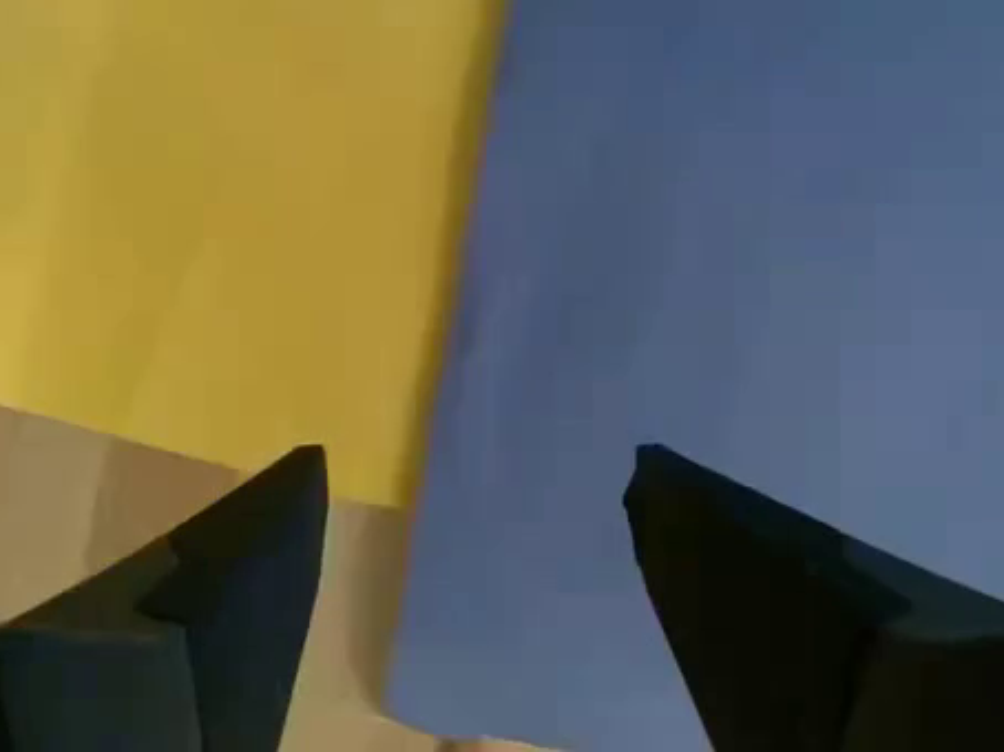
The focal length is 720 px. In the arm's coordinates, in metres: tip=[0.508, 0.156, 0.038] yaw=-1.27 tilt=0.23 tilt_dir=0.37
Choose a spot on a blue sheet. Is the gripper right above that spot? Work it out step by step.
Blue sheet: at (792, 286)
Going straight down, the gripper lands at: (470, 419)
Gap right in the image ≈ 0.066 m
Gap up in the image ≈ 0.028 m
Image right, in the arm's axes = (cos(yaw), sin(yaw)) = (cos(-1.27), sin(-1.27)) = (0.296, -0.955)
Image up, in the arm's axes = (-sin(yaw), cos(yaw)) = (0.955, 0.296)
Move = gap right × image right + gap up × image up = 0.066 × (0.296, -0.955) + 0.028 × (0.955, 0.296) = (0.046, -0.055) m
New position = tip + move = (0.508, 0.156) + (0.046, -0.055) = (0.554, 0.101) m
Length of the move = √(0.046² + (-0.055)²) = 0.072 m
Lined up (within 0.02 m)? 0.072 ≥ 0.02, so no
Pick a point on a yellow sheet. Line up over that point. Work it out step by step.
Yellow sheet: at (118, 195)
Going straight down, the gripper lands at: (470, 419)
Gap right in the image ≈ -0.072 m
Gap up in the image ≈ 0.047 m
Image right, in the arm's axes = (cos(yaw), sin(yaw)) = (cos(-1.27), sin(-1.27)) = (0.296, -0.955)
Image up, in the arm's axes = (-sin(yaw), cos(yaw)) = (0.955, 0.296)
Move = gap right × image right + gap up × image up = -0.072 × (0.296, -0.955) + 0.047 × (0.955, 0.296) = (0.024, 0.083) m
New position = tip + move = (0.508, 0.156) + (0.024, 0.083) = (0.532, 0.239) m
Length of the move = √(0.024² + 0.083²) = 0.086 m
Already lined up (within 0.02 m)? 0.086 ≥ 0.02, so no
